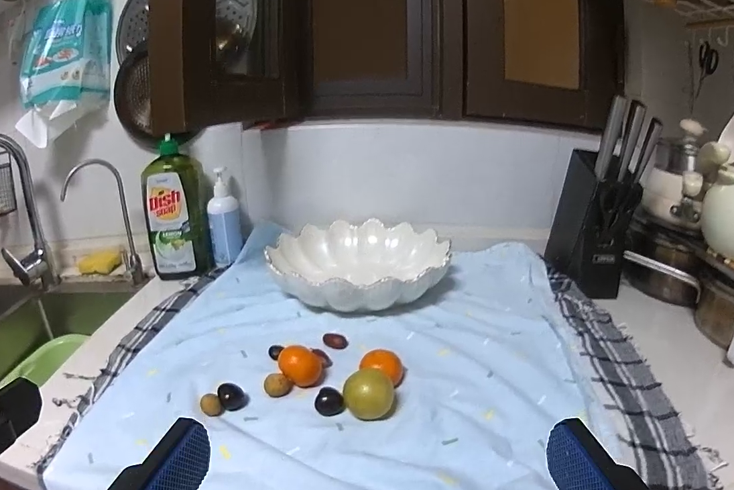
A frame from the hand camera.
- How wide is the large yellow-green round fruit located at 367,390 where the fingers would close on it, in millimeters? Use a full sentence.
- To fit around the large yellow-green round fruit located at 367,390, the fingers should spread 48 millimeters.
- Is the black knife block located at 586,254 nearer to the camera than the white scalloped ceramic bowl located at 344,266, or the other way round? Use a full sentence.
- Of the white scalloped ceramic bowl located at 344,266 and the black knife block located at 586,254, the camera is closer to the black knife block.
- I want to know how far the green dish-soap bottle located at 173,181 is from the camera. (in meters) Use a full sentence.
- The green dish-soap bottle located at 173,181 has a depth from the camera of 0.623 meters.
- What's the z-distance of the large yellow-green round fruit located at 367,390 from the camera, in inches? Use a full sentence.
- The large yellow-green round fruit located at 367,390 is at a depth of 14.7 inches.
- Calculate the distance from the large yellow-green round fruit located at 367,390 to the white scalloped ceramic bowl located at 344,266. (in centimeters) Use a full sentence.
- Measured point to point, the large yellow-green round fruit located at 367,390 and the white scalloped ceramic bowl located at 344,266 are 37.6 centimeters apart.
